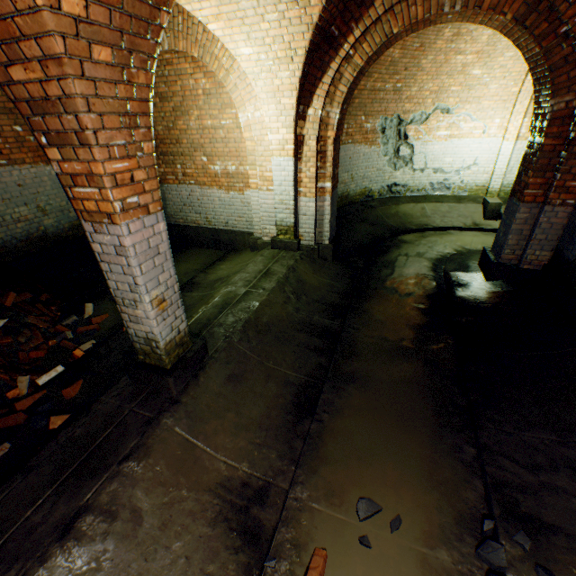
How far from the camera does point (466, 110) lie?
26.8 ft

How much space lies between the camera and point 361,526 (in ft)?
7.87

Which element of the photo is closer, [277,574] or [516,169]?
[277,574]

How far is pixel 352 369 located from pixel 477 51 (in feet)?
27.7

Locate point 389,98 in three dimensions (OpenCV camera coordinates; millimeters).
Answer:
(2734, -5116, 7777)

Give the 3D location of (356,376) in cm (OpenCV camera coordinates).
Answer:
(91, 117, 380)

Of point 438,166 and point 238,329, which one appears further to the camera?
point 438,166

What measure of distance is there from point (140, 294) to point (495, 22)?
597 cm

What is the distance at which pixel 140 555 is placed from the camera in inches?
82.1

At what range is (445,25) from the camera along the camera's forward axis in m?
6.29

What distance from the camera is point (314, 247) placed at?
245 inches

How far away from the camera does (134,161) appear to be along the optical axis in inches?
87.5

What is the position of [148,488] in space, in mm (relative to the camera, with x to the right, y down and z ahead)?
(-1157, 1655, 2381)

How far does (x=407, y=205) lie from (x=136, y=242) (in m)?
9.02

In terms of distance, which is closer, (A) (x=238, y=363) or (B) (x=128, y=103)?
(B) (x=128, y=103)

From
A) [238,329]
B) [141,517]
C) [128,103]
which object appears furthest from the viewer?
[238,329]

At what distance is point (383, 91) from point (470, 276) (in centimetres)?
534

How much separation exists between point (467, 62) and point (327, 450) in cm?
950

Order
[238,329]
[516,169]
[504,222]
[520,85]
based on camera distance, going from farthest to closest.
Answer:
1. [516,169]
2. [520,85]
3. [504,222]
4. [238,329]

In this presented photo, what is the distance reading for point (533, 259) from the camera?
16.3ft

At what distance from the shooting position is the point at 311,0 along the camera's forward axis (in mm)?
3703

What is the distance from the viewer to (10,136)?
535 cm

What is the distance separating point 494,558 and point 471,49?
379 inches
